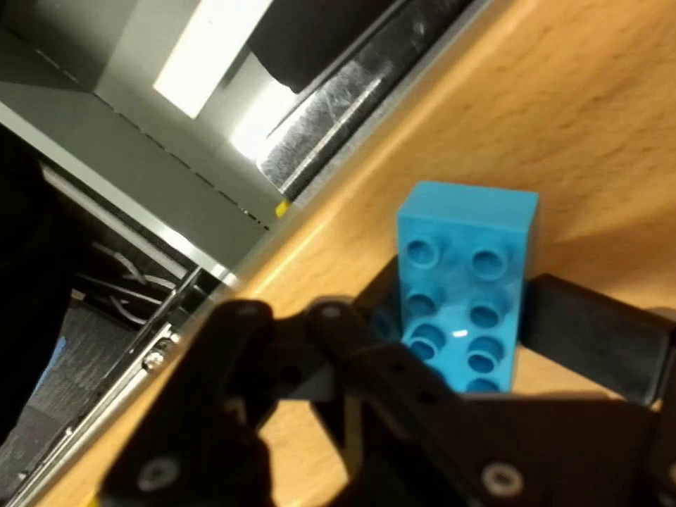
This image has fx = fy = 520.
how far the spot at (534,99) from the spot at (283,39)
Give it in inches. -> 6.3 in
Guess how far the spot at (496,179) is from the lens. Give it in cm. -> 13.7 cm
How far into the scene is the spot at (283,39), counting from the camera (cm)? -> 25.1 cm
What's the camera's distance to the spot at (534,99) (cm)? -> 12.3 cm
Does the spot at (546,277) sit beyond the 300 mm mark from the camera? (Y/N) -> N
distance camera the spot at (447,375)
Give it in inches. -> 3.5 in
